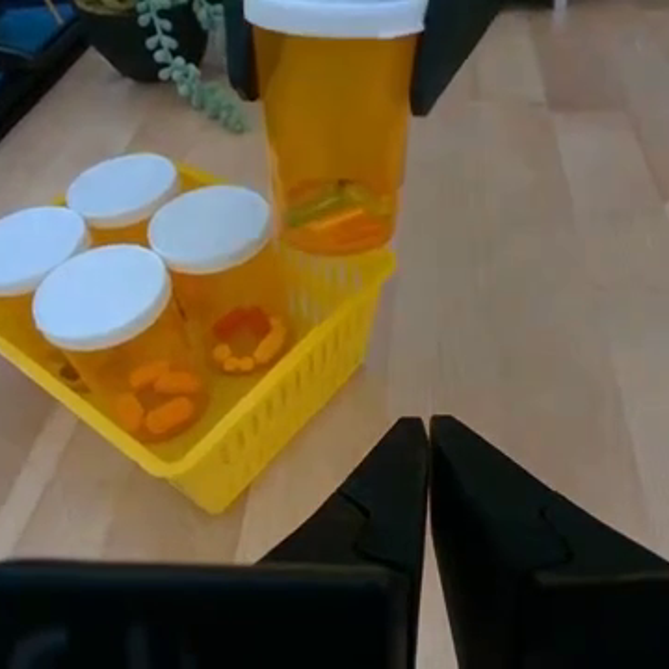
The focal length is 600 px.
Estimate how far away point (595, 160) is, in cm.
35.3
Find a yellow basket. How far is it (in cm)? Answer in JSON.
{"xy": [212, 465], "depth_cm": 18.4}
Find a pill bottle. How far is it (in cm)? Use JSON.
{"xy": [106, 309], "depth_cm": 19.4}
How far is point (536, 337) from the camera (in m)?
0.262
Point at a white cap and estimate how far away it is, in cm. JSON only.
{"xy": [36, 238], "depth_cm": 22.2}
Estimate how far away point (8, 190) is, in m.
0.376
